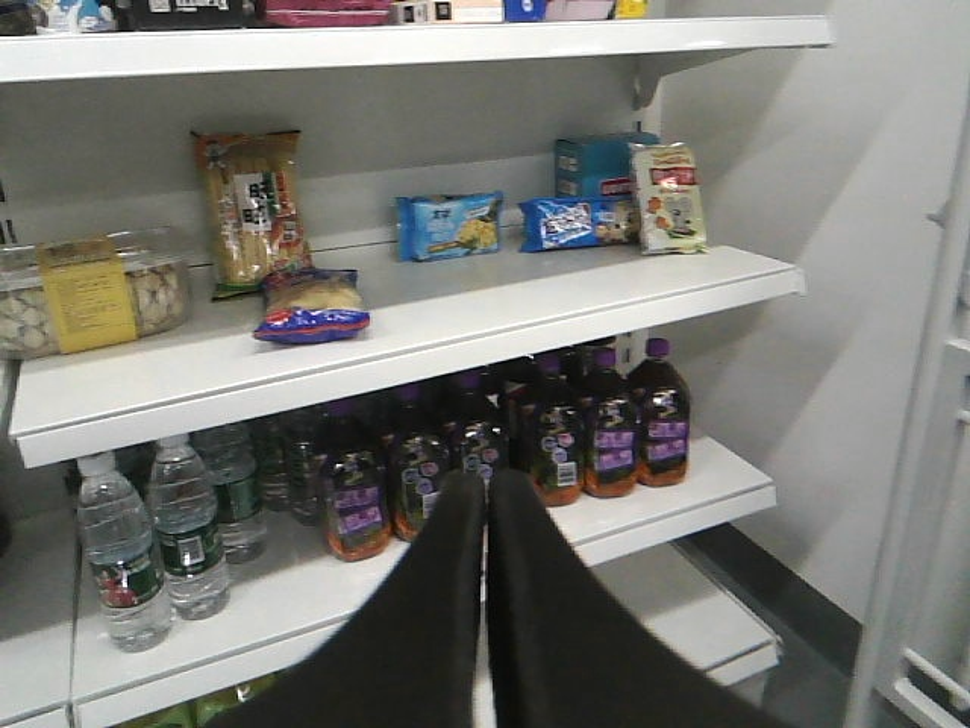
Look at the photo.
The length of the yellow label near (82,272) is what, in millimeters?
I make the yellow label near (82,272) about 117 mm.
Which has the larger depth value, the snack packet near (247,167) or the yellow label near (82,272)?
Probably the snack packet.
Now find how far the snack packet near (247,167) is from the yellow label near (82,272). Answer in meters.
Just about 0.250 m.
